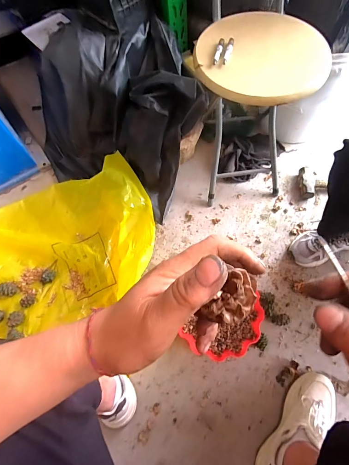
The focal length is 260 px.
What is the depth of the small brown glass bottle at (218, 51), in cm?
55.7
